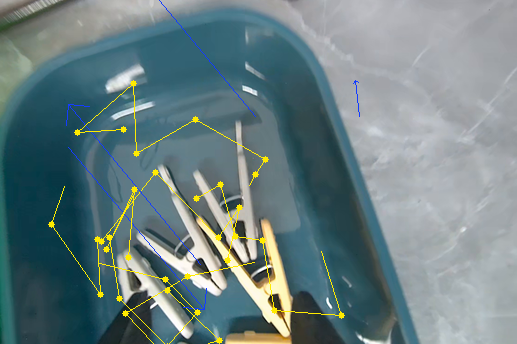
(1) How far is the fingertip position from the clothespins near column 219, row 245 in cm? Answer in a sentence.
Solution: The gap between the jaw tips and the clothespins near column 219, row 245 is about 9.3 centimetres.
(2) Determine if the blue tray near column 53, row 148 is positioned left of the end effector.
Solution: Yep
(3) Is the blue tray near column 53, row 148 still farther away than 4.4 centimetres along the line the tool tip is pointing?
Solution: Yep
